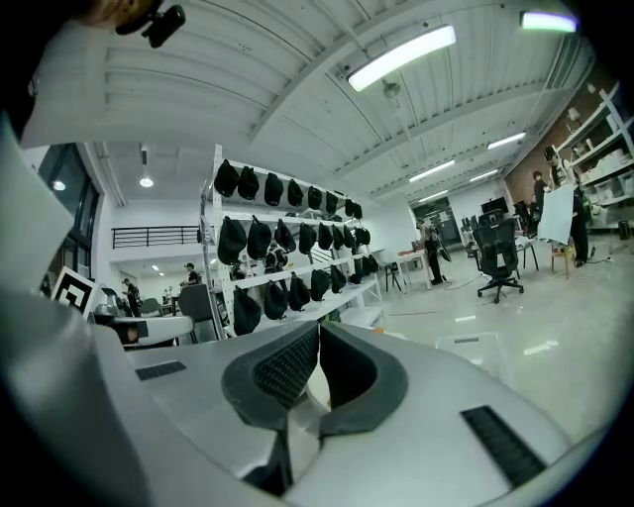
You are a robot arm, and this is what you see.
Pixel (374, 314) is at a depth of 1.92 m.
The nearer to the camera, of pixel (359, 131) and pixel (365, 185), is pixel (359, 131).
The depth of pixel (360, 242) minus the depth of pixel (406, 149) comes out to -0.62 m.
